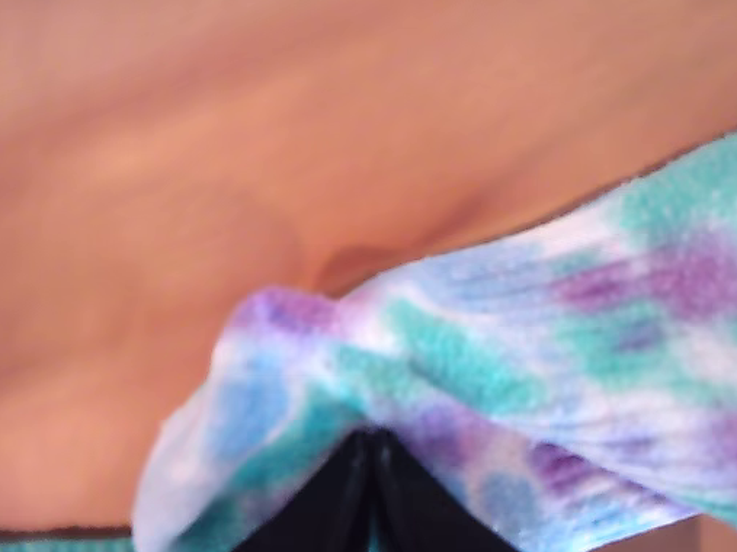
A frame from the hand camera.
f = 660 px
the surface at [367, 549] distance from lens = 0.115 m
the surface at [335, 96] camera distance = 0.130 m
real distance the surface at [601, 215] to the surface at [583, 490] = 0.051 m
